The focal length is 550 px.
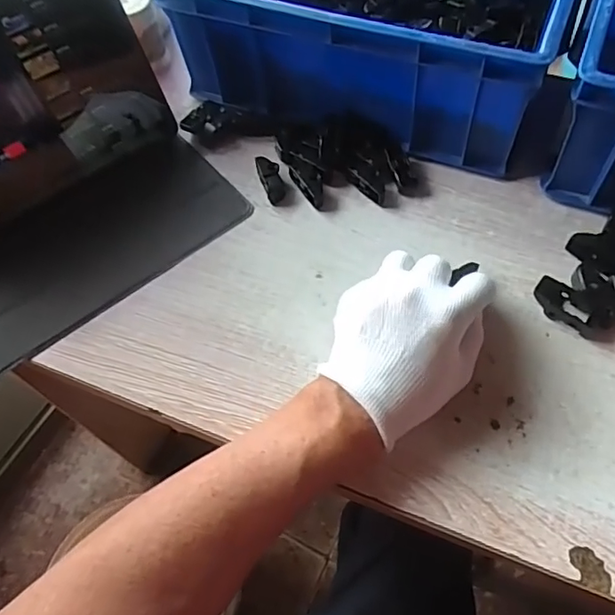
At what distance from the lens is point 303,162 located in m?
0.489

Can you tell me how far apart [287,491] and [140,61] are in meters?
0.381

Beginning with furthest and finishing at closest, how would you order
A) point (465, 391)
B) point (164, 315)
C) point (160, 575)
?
point (164, 315), point (465, 391), point (160, 575)

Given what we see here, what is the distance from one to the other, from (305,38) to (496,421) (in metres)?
0.333

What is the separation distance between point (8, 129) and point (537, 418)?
466 mm

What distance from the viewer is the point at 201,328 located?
0.433m

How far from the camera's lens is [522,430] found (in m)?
0.371

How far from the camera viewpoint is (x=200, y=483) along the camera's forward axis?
32.1cm

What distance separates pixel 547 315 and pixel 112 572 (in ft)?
1.081

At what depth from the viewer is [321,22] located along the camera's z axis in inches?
16.36

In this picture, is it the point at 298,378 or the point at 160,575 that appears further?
the point at 298,378

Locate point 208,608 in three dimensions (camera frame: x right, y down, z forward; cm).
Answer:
(-5.3, 16.3, 30.9)

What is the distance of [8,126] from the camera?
1.480ft

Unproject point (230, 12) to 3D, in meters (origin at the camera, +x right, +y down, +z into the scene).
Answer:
(-0.063, -0.241, 0.441)

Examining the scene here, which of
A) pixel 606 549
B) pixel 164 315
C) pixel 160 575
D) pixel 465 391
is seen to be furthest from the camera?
pixel 164 315

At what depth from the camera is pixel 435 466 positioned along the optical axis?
365 millimetres

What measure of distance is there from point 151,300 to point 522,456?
29.8cm

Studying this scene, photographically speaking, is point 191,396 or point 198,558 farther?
point 191,396

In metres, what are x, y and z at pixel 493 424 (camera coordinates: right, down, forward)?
(0.128, 0.080, 0.375)

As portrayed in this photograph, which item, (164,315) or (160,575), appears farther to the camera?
(164,315)

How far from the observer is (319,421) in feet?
1.107

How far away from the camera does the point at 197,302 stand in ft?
1.453

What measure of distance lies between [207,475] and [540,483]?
0.695 feet
